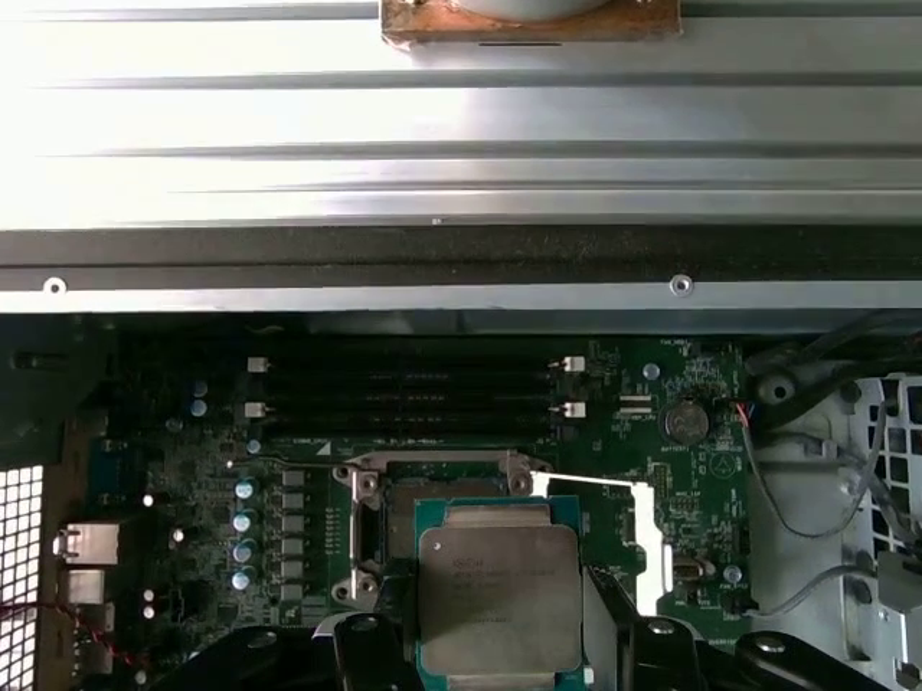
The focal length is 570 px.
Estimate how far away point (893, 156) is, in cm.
30.2
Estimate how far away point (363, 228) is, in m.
0.125
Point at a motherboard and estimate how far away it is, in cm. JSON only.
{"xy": [267, 464], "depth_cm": 26.9}
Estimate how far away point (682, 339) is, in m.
0.273
